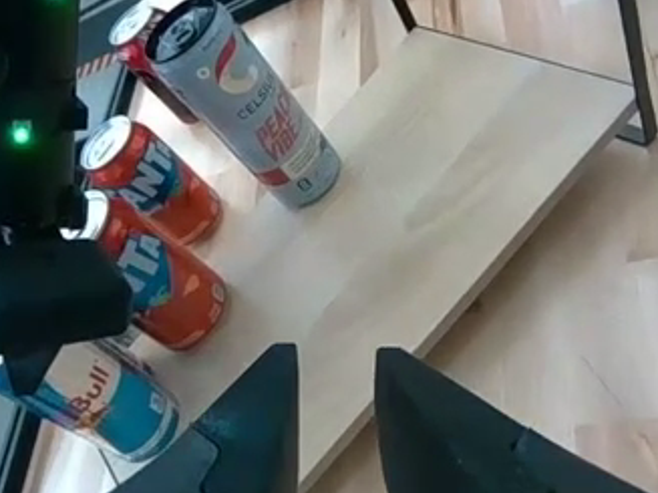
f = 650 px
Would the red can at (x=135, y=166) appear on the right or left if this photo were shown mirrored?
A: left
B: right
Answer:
B
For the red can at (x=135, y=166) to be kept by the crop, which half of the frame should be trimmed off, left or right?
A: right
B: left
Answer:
A
